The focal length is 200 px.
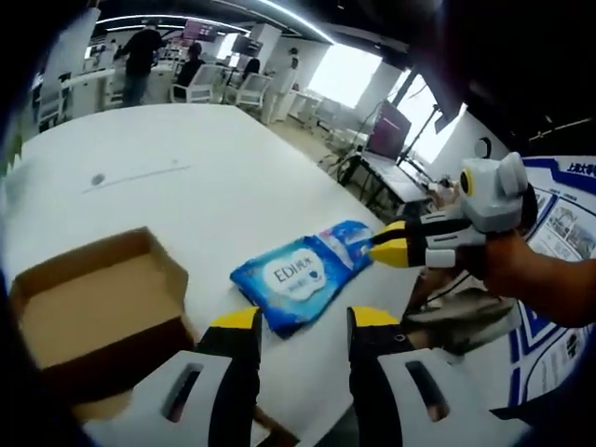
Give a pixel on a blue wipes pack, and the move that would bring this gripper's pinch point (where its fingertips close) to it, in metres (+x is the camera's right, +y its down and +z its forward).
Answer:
(299,279), offset (-0.006, 0.034, 0.153)

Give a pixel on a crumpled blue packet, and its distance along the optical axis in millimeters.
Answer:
[346,238], 372 millimeters

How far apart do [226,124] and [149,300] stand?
2.449ft

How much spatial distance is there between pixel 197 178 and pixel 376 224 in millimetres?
520

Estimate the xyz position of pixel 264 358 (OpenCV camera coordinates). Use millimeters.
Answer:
(-52, 175, 206)

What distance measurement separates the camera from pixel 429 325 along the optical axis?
1.961ft

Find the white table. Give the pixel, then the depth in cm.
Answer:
(185, 185), 35.8 cm

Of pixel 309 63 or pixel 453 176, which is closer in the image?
pixel 453 176

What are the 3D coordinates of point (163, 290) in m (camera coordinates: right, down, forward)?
(-0.145, 0.069, 0.153)

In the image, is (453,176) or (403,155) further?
(453,176)

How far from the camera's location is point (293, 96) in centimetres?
341.5

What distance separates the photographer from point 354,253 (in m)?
0.363

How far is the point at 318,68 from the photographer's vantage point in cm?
386.1

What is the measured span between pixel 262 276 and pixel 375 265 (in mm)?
294

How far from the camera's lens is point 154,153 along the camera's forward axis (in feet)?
1.239

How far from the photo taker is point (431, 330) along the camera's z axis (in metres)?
0.575

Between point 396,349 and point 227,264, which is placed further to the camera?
point 227,264

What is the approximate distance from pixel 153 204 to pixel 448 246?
445 mm

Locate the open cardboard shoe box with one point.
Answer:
(88, 311)

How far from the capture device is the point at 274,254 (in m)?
0.292

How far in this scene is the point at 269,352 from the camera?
0.703ft
